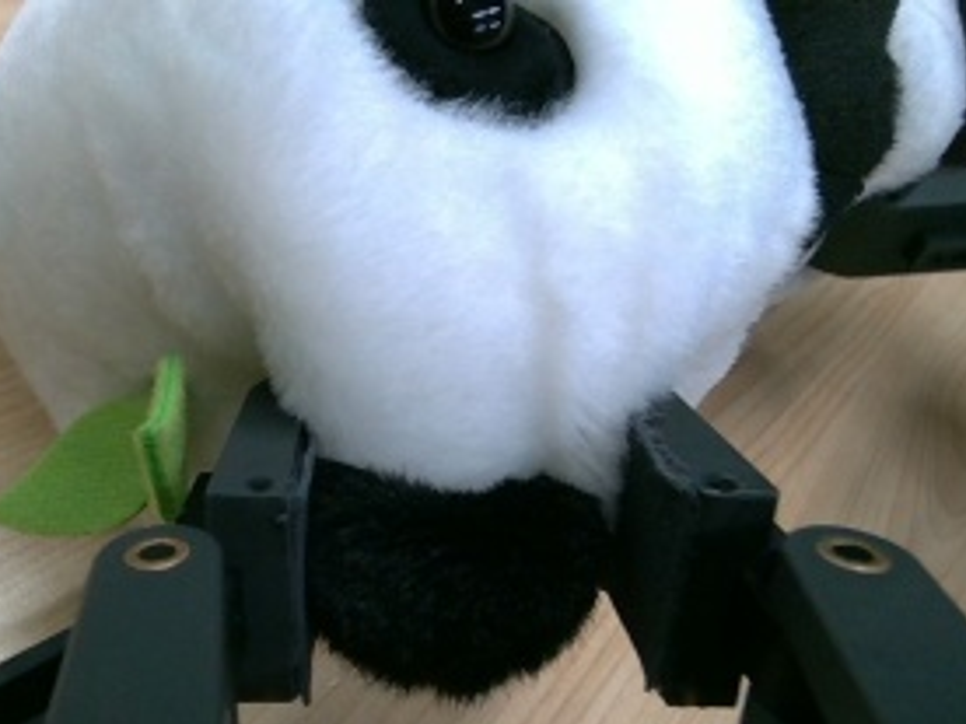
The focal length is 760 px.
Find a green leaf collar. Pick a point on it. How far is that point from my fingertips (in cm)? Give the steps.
Where the fingertips would meet: at (445, 433), depth ≈ 11.2 cm
Green leaf collar: at (96, 473), depth ≈ 12.8 cm
Ahead = object depth − fingertip depth = 12.8 − 11.2 = 1.6 cm
Right of the fingertips ≈ -5.7 cm
Down from the fingertips ≈ 0.7 cm
Distance = √(ahead² + right² + down²) = √(1.6² + (-5.7)² + 0.7²) = 6.0 cm
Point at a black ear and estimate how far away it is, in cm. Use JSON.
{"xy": [449, 613], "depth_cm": 9.4}
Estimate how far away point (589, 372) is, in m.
0.096
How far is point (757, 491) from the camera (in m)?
0.075
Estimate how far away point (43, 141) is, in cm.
10.4
